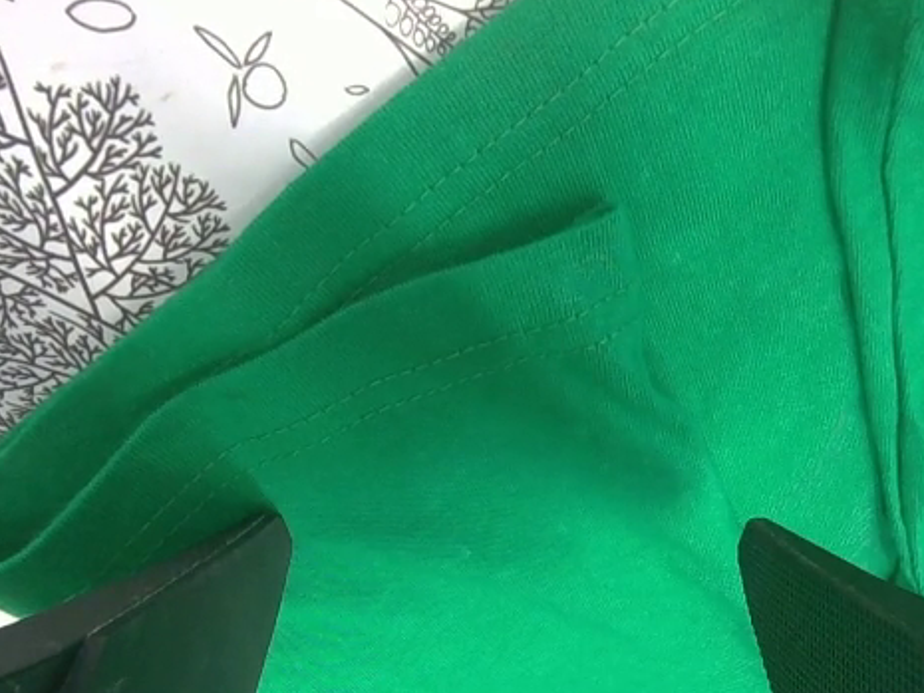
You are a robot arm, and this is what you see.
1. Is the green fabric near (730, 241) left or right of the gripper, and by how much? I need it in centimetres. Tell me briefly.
Looks like 3.9cm right.
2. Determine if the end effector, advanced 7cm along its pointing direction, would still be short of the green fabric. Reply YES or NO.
NO
